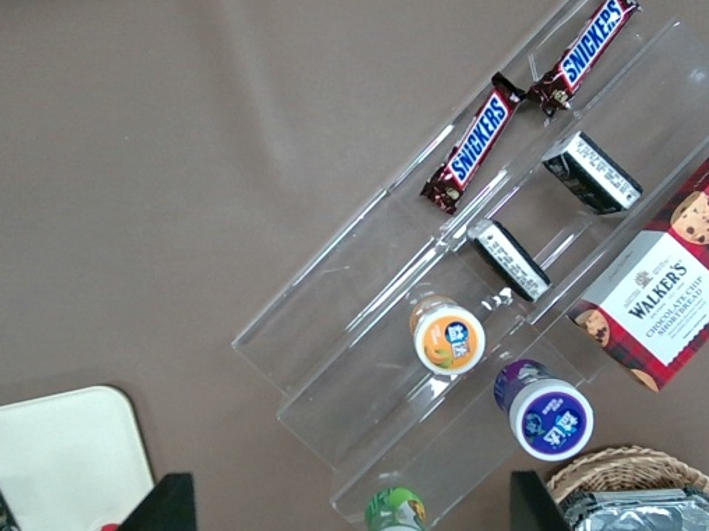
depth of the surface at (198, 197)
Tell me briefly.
It's 58.3 cm away.
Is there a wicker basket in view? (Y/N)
Y
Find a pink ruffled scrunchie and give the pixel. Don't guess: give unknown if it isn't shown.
unknown
